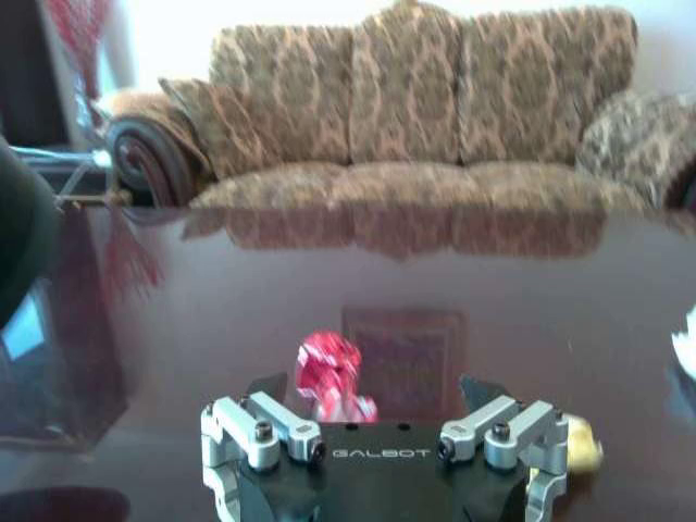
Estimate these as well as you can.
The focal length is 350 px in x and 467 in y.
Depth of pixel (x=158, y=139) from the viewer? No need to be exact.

About 131 centimeters.

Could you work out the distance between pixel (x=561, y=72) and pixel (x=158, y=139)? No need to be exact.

About 173 centimeters.

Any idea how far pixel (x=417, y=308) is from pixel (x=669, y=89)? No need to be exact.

About 223 centimeters.

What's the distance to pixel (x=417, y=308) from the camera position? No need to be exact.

About 46 centimeters.

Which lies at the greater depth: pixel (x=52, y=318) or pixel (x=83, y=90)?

Pixel (x=83, y=90).

